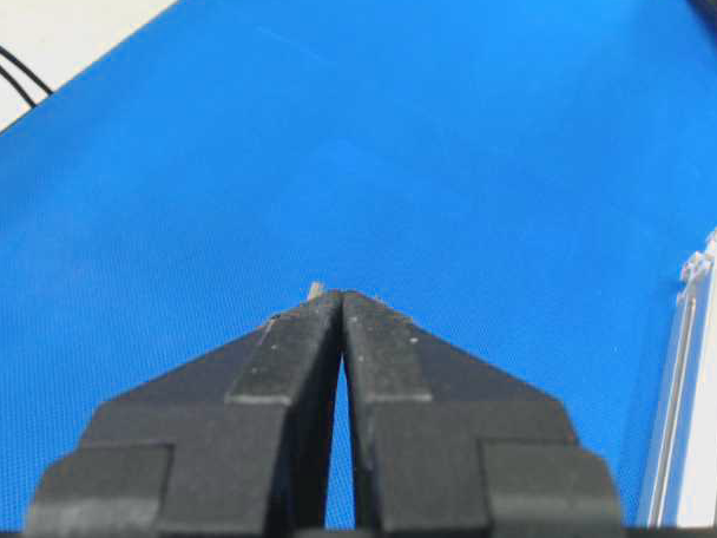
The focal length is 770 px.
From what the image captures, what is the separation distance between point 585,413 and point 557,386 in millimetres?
14

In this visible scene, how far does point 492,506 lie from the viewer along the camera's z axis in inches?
2.54

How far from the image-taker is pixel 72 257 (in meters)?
0.279

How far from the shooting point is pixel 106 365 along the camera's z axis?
0.833 ft

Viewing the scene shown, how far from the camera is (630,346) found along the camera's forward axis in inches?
12.18

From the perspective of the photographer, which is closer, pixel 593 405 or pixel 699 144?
pixel 593 405

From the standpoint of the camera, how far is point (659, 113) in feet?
1.392

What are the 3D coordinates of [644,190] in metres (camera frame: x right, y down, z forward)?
(0.140, -0.038, 0.377)

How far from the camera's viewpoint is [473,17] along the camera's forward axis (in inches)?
17.49

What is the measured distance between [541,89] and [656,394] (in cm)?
18.8

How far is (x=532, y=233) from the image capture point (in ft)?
1.117

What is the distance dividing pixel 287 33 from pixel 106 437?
0.351 m

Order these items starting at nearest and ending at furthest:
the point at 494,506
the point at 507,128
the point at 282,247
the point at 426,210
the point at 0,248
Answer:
the point at 494,506
the point at 0,248
the point at 282,247
the point at 426,210
the point at 507,128

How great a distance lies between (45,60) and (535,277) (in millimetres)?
243

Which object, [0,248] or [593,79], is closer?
[0,248]

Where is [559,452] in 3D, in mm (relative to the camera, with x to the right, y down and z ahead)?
(19, 17, 71)

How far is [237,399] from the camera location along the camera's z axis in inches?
3.27
